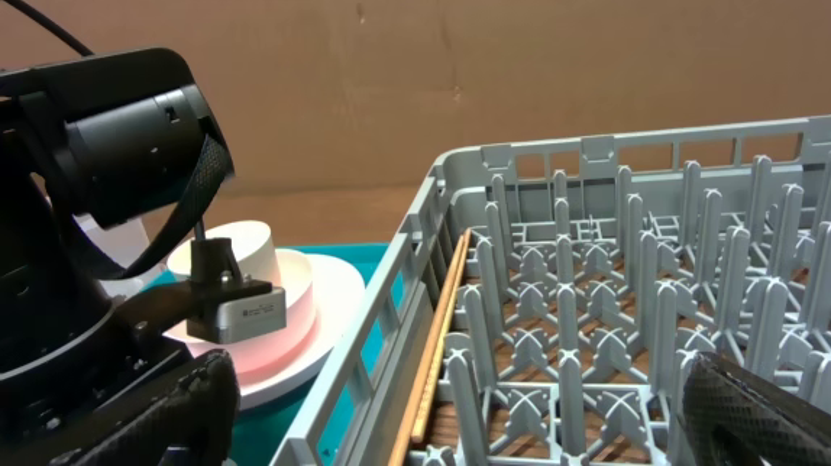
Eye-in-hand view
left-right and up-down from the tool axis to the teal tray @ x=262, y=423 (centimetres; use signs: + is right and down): (-14, 20)
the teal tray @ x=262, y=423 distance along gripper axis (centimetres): 15
